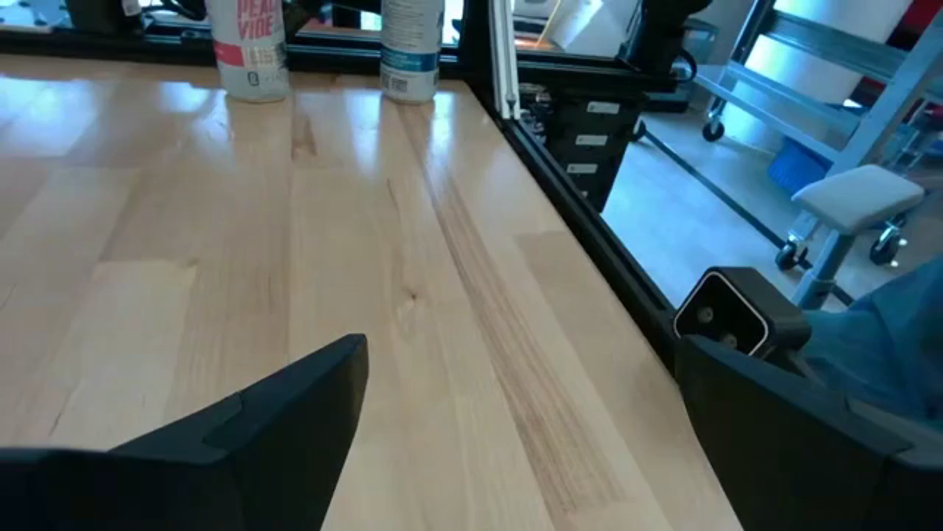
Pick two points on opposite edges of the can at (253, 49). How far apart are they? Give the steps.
Actual span ≈ 5.6 cm
Edges: (215, 53), (284, 46)
Span in the image = √((284 − 215)² + (53 − 46)²) = 69 px
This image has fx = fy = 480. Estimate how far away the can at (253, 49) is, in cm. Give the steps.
Depth = focal length × actual span / span in the image = 480 × 5.6 / 69 = 39.0 cm
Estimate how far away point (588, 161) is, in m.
0.65
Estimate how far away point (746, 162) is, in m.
2.68
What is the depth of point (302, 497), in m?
0.08
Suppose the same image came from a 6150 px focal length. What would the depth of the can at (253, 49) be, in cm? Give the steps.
Depth = focal length × actual span / span in the image = 6150 × 5.6 / 69 = 499.1 cm
